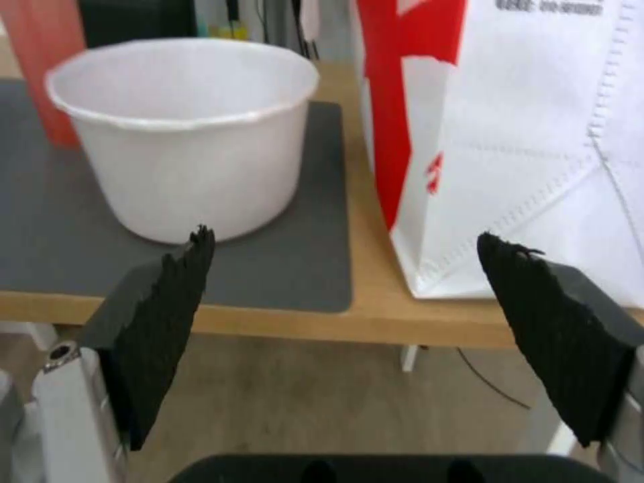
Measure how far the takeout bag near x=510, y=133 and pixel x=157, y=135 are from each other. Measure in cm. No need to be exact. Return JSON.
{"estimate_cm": 22}
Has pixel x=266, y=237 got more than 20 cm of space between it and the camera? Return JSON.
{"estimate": true}
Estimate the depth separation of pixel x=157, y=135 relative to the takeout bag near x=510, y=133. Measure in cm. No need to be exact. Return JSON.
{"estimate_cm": 3}
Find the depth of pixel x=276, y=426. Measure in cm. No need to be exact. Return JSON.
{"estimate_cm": 99}
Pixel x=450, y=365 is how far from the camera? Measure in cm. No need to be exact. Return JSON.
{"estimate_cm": 118}
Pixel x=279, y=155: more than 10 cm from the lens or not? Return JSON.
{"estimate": true}
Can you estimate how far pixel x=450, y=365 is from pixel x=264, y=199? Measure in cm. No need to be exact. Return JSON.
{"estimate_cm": 109}
